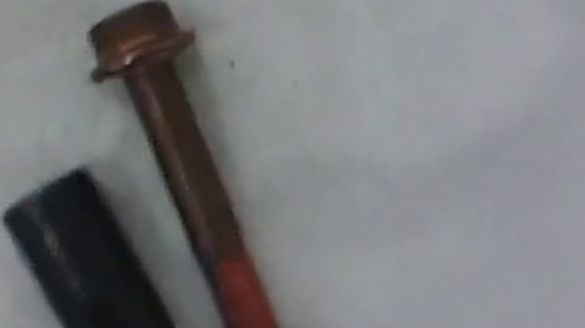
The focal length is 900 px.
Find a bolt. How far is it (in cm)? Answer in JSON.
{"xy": [193, 193], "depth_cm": 16.1}
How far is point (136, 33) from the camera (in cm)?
15.4
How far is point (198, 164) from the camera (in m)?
0.160
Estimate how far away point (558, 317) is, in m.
0.175
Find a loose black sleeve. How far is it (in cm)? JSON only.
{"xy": [88, 273], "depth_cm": 15.3}
